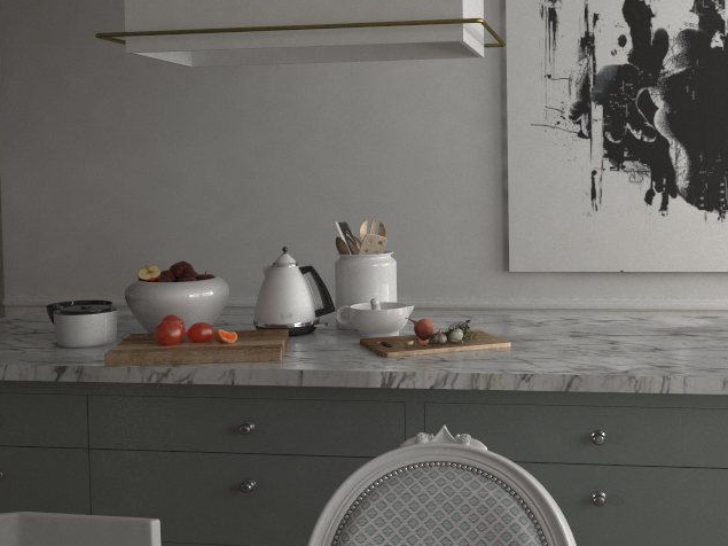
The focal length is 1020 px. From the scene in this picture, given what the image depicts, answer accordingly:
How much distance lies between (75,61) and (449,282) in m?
1.89

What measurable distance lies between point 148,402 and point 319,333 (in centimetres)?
51

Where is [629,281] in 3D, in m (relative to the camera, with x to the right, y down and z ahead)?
(1.06, 0.04, 4.00)

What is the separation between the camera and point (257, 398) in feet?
7.99

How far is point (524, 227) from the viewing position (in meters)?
4.04

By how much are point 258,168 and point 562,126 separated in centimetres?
129

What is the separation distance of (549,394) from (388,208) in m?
2.05

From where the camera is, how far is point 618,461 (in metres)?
2.24

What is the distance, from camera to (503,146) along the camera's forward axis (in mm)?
4070

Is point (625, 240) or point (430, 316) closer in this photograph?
point (430, 316)

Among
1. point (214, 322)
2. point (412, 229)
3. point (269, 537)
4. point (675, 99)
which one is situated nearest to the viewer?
point (269, 537)

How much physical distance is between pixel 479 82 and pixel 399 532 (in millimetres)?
3019

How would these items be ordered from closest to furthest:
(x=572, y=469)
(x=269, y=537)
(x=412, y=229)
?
(x=572, y=469), (x=269, y=537), (x=412, y=229)

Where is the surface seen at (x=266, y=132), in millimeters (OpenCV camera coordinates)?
(-409, -593, 4307)

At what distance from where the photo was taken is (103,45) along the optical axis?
4445mm

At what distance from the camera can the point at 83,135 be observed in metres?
4.51

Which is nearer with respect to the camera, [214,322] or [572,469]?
[572,469]

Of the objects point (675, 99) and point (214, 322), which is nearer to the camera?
point (214, 322)

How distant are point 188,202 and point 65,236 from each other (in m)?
0.59

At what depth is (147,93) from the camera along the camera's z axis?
14.5ft

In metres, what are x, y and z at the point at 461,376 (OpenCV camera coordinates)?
(0.21, 0.22, 2.21)

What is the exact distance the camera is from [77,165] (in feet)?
14.9

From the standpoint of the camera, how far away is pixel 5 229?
4649 mm
